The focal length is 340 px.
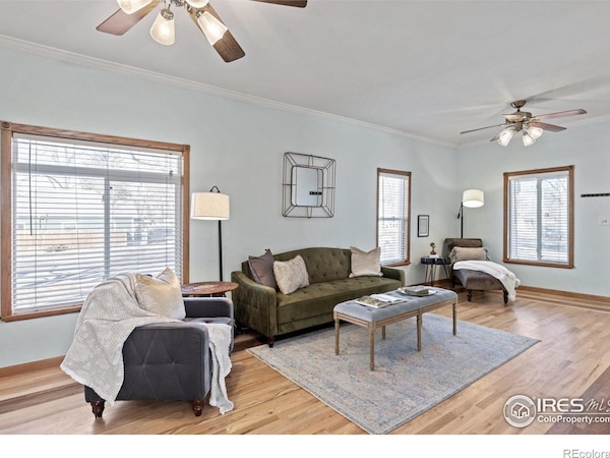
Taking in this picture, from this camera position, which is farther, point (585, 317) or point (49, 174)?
point (585, 317)

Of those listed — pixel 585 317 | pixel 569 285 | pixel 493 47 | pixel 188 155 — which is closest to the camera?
pixel 493 47

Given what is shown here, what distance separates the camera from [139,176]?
3.42m

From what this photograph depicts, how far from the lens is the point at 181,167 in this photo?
3644 millimetres

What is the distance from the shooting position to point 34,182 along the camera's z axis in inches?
114

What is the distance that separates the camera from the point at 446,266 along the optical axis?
21.0ft

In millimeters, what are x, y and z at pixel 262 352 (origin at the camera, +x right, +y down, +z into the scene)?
(-406, 1186, 3236)

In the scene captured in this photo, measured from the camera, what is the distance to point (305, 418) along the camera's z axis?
2.14 m

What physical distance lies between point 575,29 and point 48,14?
3978 millimetres

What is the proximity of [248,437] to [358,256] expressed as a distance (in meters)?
3.13

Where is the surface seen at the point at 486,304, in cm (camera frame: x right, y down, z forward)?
(270, 113, 503)

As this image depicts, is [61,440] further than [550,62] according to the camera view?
No

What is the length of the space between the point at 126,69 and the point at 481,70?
138 inches

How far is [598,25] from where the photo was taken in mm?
2602

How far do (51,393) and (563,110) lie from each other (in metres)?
6.43

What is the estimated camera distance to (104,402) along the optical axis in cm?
215

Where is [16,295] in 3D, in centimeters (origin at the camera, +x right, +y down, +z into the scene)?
(-245, 57, 285)

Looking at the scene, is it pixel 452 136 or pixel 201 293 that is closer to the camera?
pixel 201 293

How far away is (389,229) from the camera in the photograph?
5.77 m

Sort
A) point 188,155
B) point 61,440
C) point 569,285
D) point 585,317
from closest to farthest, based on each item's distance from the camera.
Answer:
point 61,440 → point 188,155 → point 585,317 → point 569,285

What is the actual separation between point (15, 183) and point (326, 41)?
113 inches

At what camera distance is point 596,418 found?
2149 mm

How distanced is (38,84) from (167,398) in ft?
9.29
